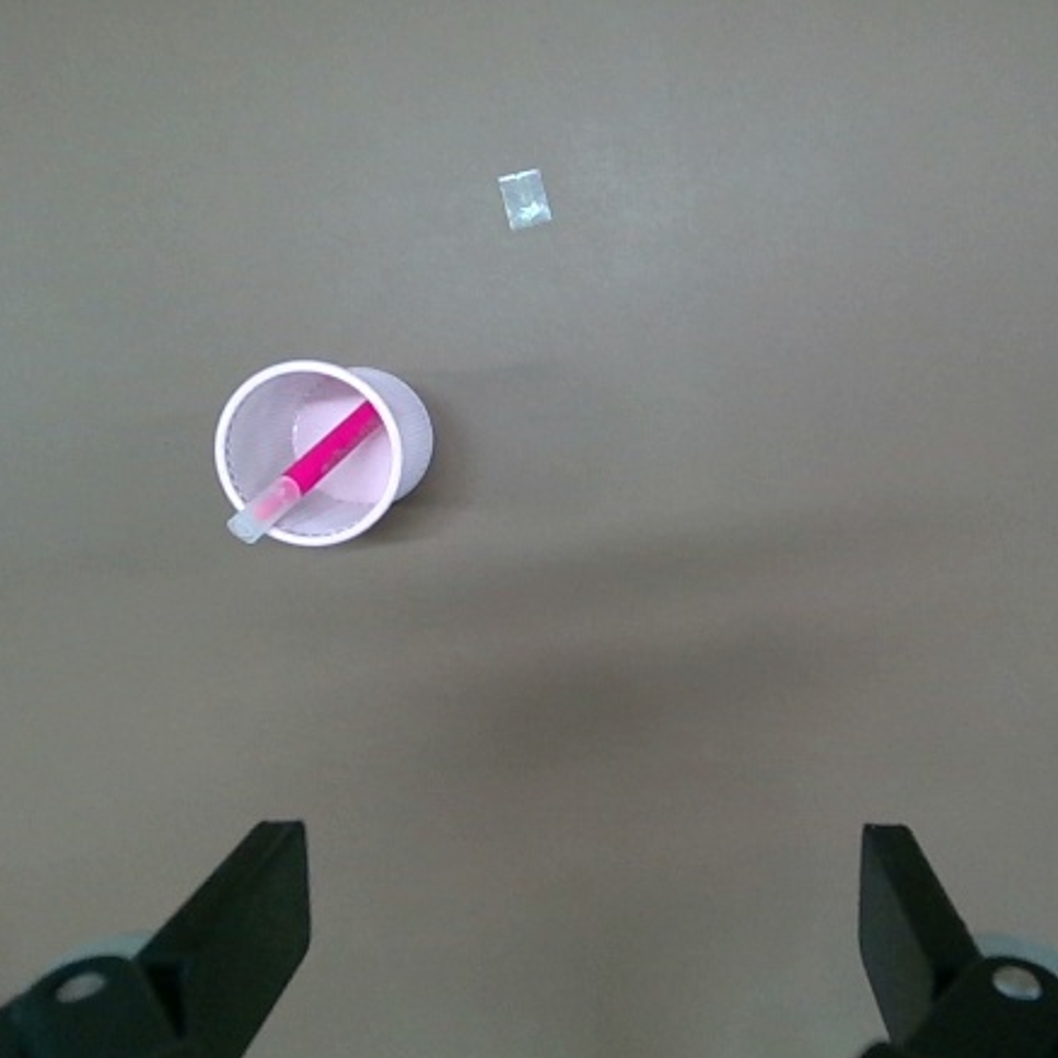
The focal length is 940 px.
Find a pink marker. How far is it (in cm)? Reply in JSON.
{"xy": [250, 522], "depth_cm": 45.0}
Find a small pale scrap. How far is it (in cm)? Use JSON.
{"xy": [525, 196], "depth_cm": 52.9}
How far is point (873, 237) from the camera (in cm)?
54.0
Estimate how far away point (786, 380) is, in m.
0.551
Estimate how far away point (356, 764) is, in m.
0.580
